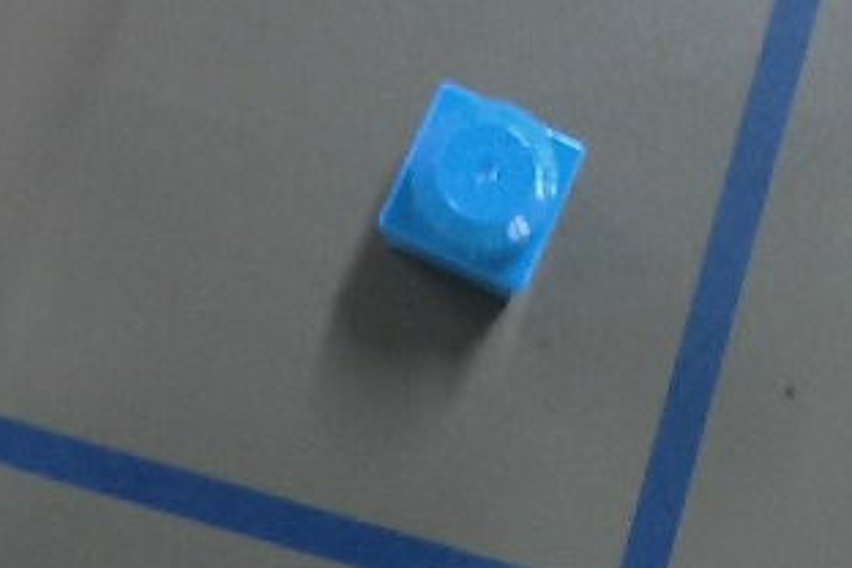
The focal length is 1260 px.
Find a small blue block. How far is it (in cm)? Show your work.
Location: (481, 189)
Opposite edges: (406, 156), (556, 223)
Apparent span = √((556 - 406)² + (223 - 156)²) = 164 px
Actual span ≈ 3.0 cm
Distance = focal length · actual span / apparent span = 1260 · 3.0 / 164 = 23.0 cm
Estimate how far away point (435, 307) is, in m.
0.277
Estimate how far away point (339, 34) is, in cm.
28.3
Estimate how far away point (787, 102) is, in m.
0.284
